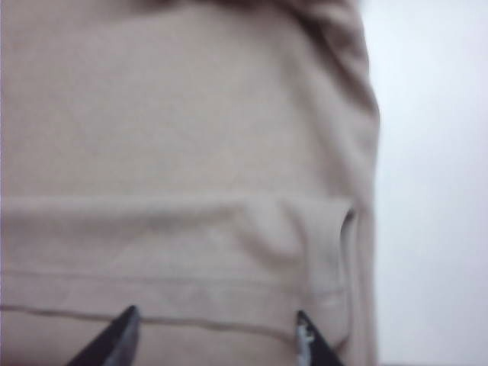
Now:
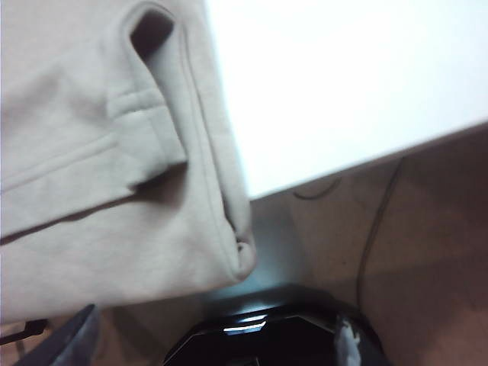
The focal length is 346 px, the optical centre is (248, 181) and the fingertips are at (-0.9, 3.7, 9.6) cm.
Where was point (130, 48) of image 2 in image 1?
[339, 249]
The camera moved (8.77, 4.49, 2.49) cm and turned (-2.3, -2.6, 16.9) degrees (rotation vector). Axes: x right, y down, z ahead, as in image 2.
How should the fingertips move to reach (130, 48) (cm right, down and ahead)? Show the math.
Same point in image 1: (339, 249)
Lens distortion: small
Without the rotation = (339, 249) rotated by (2.3, 2.6, -16.9) degrees = (369, 204)
Parallax in x = 369 − 130 = 239 px
Pixels from centre = 369 − 248 = 121 px
Depth = (focal length × move right − pixels from centre × move ahead) / parallax = (346 × 8.77 − 121 × 2.49) / 239 = (3034.42 − 301.29) / 239 = 2733.13 / 239 = 11.4 cm
Right of the camera = (x − centre x) × depth / focal length = (130 − 248) × 11.4 / 346 = -3.9 cm
Down from the camera = (y − centre y) × depth / focal length = (48 − 181) × 11.4 / 346 = -4.4 cm
Offset = (right, down, depth) − fingertips = (-3.9, -4.4, 11.4) − (-0.9, 3.7, 9.6) = (-3.0, -8.1, 1.8) cm
If I closed now, would that point be between the fingertips? no
